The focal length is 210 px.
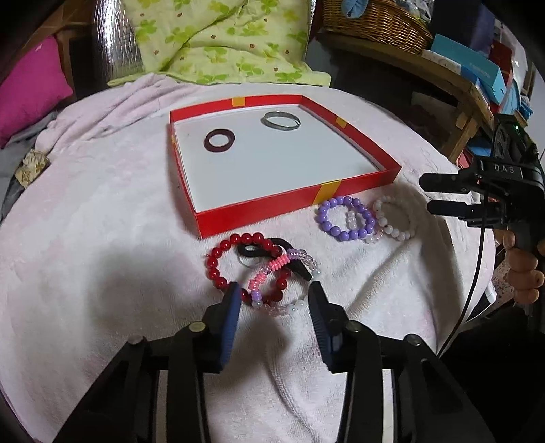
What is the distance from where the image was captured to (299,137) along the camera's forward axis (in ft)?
0.938

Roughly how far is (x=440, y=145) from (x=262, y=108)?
2.523 feet

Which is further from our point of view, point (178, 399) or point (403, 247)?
point (403, 247)

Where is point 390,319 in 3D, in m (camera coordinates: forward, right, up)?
(0.149, 0.102, -0.074)

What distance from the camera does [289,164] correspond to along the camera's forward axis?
0.240 metres

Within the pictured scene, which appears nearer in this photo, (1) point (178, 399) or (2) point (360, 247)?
(1) point (178, 399)

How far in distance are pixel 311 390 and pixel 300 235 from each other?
129mm

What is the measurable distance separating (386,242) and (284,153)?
16.3 centimetres

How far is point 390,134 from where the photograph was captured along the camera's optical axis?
39.3 centimetres

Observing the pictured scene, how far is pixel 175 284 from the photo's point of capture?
0.148 metres

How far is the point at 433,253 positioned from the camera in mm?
192

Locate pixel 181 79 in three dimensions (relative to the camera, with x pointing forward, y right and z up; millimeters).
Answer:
(471, -281, 480)

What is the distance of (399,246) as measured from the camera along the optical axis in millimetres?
191

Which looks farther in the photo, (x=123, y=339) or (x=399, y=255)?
(x=399, y=255)

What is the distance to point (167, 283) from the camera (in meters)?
0.147

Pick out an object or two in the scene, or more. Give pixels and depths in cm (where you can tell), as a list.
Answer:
- green floral quilt [218, 37]
- dark maroon ring [218, 139]
- silver bangle [281, 120]
- black hair tie [262, 250]
- purple bead bracelet [344, 218]
- red-walled tray [258, 211]: 17.6 cm

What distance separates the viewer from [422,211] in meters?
0.228

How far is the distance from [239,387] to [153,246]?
136 mm
